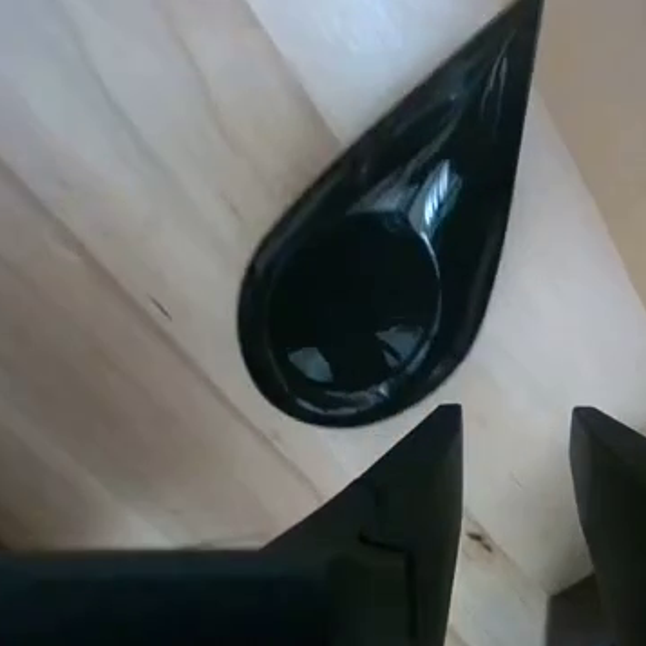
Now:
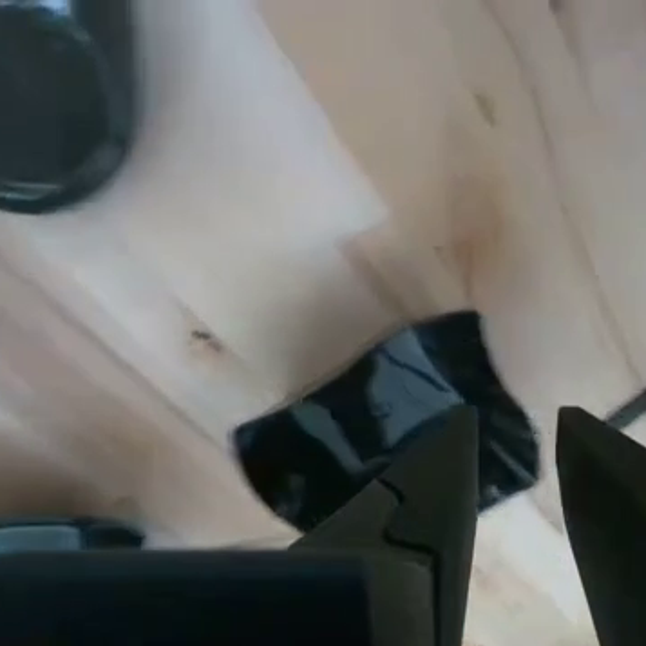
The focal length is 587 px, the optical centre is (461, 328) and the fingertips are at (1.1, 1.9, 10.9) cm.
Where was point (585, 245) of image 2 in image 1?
out of view
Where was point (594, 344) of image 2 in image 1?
out of view
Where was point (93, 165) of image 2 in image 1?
[422, 375]
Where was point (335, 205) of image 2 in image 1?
[631, 393]
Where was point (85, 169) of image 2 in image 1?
[408, 378]
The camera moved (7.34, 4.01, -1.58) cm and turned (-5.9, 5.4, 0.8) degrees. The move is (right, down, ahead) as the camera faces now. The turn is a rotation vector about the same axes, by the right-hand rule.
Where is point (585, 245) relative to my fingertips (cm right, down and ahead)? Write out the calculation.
Match in image 1: out of view, so can't triangulate
Depth ≈ 22.8 cm
Right of the camera = (x − centre x) × depth / focal length = (585 − 461) × 22.8 / 587 = 4.8 cm
Down from the camera = (y − centre y) × depth / focal length = (245 − 328) × 22.8 / 587 = -3.2 cm
From the fingertips = (right, down, depth) − fingertips = (4.8, -3.2, 22.8) − (1.1, 1.9, 10.9) = (3.7, -5.1, 11.9) cm
Is that point where the fingertips would close? no
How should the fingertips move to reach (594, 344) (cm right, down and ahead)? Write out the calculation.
Match in image 1: out of view, so can't triangulate
Depth ≈ 25.0 cm
Right of the camera = (x − centre x) × depth / focal length = (594 − 461) × 25.0 / 587 = 5.7 cm
Down from the camera = (y − centre y) × depth / focal length = (344 − 328) × 25.0 / 587 = 0.7 cm
From the fingertips = (right, down, depth) − fingertips = (5.7, 0.7, 25.0) − (1.1, 1.9, 10.9) = (4.6, -1.2, 14.1) cm
Is that point where the fingertips would close? no
